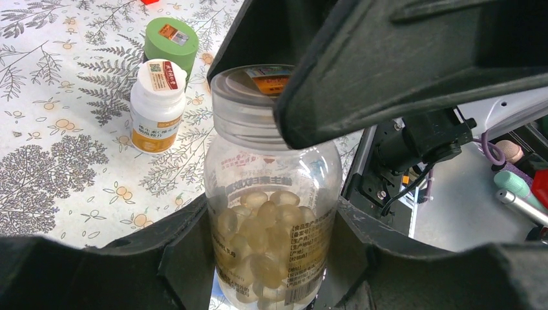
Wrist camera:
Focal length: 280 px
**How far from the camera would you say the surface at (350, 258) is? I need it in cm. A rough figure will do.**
About 9 centimetres from the camera.

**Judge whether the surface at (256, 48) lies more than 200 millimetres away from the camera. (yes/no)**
no

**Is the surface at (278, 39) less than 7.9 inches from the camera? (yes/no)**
yes

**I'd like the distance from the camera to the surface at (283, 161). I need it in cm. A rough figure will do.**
Close to 9 centimetres.

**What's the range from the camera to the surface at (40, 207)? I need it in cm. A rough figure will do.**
Looks like 25 centimetres.

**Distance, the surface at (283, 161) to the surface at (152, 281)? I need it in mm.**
About 51 millimetres apart.

